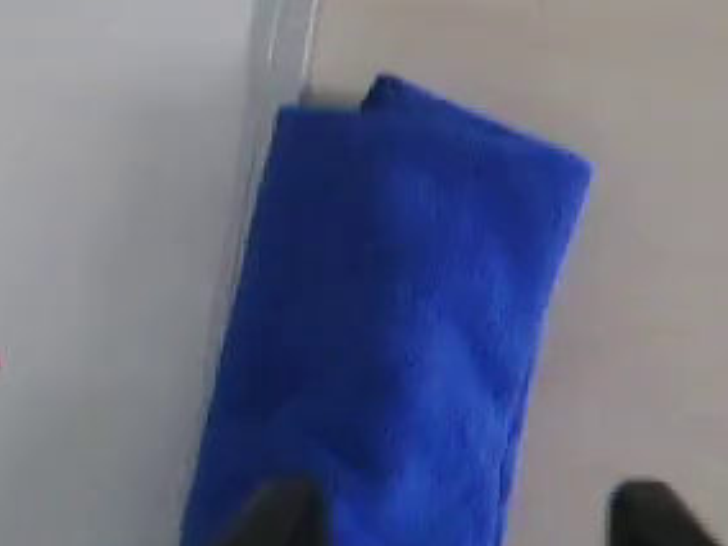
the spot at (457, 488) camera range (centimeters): 30
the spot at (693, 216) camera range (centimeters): 34
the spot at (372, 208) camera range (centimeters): 31
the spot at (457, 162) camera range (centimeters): 30
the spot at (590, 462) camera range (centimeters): 34
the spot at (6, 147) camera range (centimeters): 36
